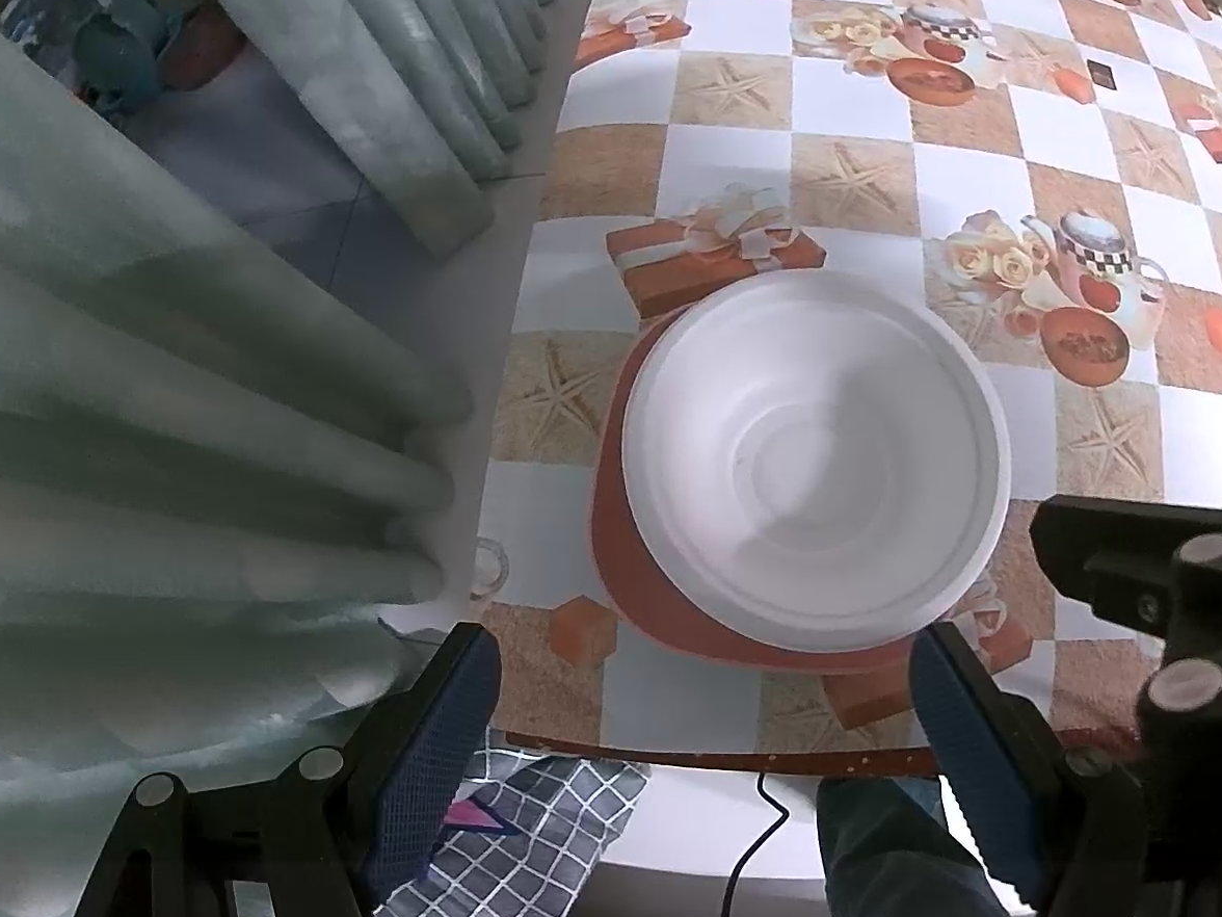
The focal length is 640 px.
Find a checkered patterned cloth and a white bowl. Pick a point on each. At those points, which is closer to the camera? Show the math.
Checkered patterned cloth: at (1032, 100), depth: about 29.8 cm
White bowl: at (819, 464), depth: about 24.1 cm
Compare the depths: 24.1 < 29.8
Closer to the camera: white bowl
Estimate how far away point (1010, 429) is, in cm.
25.6
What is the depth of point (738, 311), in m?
0.218
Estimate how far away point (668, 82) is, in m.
0.302
